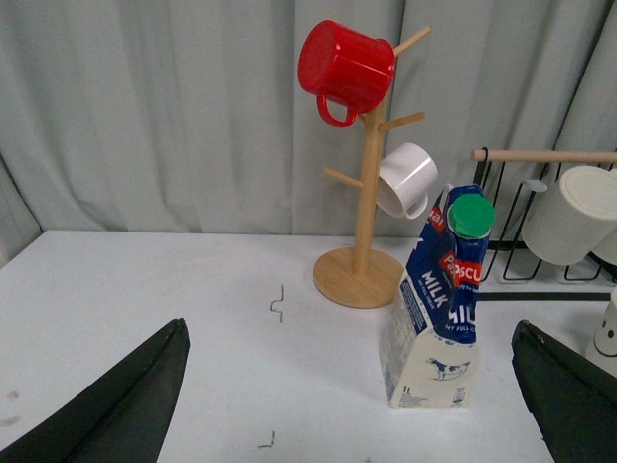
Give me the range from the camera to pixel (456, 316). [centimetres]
About 29.6 cm
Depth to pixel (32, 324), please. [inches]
About 18.0 in
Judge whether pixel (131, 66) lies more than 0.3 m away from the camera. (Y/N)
Y
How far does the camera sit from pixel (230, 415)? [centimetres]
About 35.9 cm
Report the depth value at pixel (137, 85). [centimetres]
About 49.4 cm
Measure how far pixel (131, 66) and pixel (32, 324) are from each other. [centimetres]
About 32.8 cm
